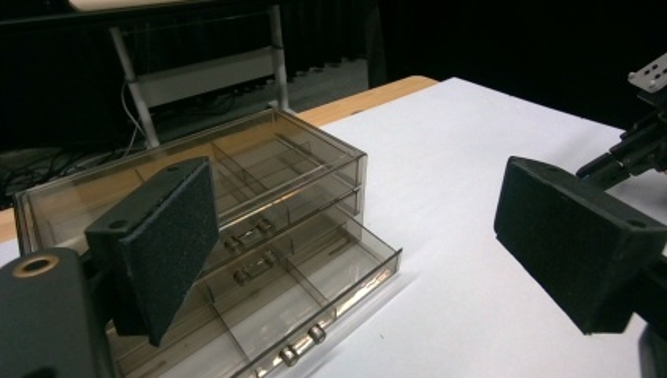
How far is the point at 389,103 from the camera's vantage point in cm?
62.9

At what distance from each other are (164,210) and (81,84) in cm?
182.1

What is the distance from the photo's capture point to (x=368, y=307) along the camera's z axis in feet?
0.95

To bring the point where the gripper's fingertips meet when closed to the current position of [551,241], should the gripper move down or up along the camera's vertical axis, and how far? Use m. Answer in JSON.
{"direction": "down", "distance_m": 0.017}

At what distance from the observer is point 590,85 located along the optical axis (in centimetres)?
79.2

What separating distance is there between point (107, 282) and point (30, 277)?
0.44 inches

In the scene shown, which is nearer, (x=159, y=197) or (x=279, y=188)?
(x=159, y=197)

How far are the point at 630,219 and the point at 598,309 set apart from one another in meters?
0.02

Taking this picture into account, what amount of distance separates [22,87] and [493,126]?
6.098ft

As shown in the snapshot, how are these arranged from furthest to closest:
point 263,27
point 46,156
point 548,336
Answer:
point 263,27
point 46,156
point 548,336

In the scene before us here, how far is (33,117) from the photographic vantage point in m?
1.54

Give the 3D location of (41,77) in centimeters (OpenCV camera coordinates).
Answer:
(-124.1, -47.3, 143.9)

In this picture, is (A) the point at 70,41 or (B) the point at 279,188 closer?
(B) the point at 279,188

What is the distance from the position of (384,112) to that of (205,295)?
45.0 cm

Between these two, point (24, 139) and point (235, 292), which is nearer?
point (235, 292)

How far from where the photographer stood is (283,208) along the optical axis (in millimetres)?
256

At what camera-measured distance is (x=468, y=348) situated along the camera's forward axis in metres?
0.26

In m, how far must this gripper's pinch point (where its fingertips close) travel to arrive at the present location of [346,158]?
0.18

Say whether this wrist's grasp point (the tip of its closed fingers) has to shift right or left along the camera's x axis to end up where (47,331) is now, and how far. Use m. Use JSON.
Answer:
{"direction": "left", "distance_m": 0.044}

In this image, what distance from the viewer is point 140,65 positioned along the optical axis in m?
1.87

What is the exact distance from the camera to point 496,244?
1.137 ft

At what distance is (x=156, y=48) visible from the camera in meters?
1.88

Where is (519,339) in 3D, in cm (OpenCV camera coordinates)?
(14.6, 11.8, 26.6)

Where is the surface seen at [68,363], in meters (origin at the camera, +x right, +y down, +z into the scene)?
(-0.034, 0.022, 0.043)

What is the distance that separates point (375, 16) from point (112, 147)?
1455 millimetres

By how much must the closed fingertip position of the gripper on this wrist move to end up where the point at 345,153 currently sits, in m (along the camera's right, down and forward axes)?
(0.005, -0.026, 0.186)

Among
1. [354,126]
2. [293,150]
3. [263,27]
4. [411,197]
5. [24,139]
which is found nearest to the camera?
[293,150]
